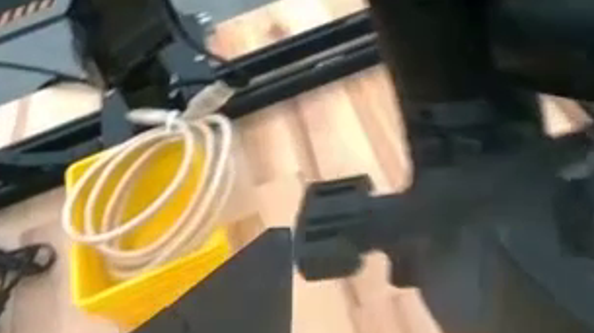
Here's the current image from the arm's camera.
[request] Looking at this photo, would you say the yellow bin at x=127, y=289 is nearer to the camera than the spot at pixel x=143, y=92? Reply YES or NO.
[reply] YES
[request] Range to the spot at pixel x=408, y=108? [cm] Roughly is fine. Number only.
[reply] 24
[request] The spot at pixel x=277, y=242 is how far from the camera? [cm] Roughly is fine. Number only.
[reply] 10
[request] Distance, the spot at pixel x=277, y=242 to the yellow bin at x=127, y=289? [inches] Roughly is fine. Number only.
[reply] 15
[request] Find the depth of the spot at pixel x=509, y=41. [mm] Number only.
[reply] 190
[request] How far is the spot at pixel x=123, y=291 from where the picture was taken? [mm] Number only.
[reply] 461
